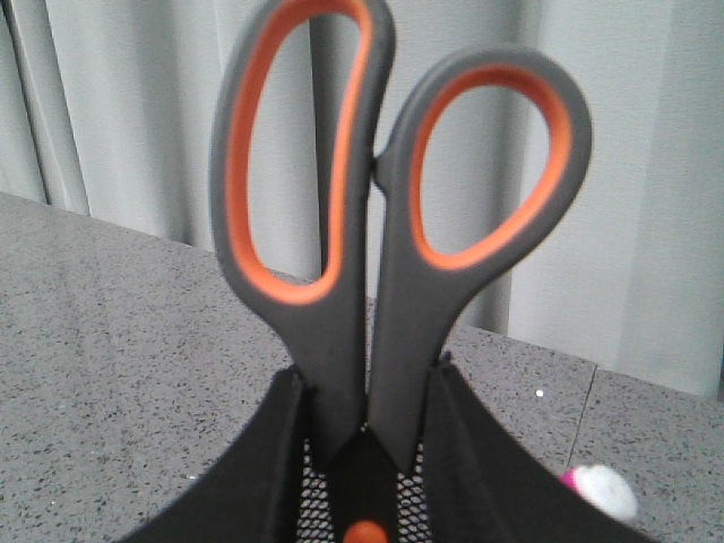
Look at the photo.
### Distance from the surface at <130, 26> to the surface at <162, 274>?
0.206 metres

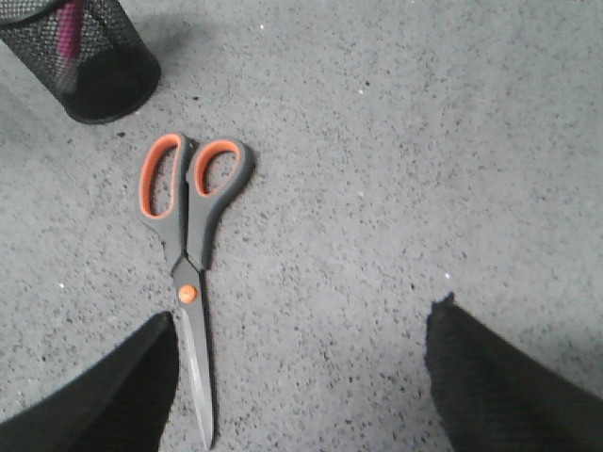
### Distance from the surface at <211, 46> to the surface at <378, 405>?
0.302 metres

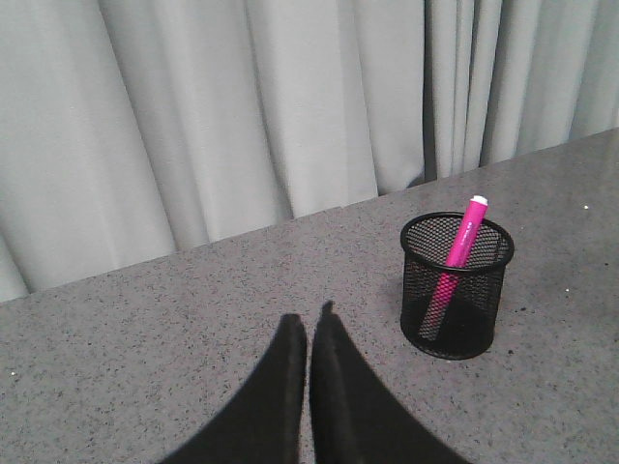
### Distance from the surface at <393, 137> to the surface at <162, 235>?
0.343 metres

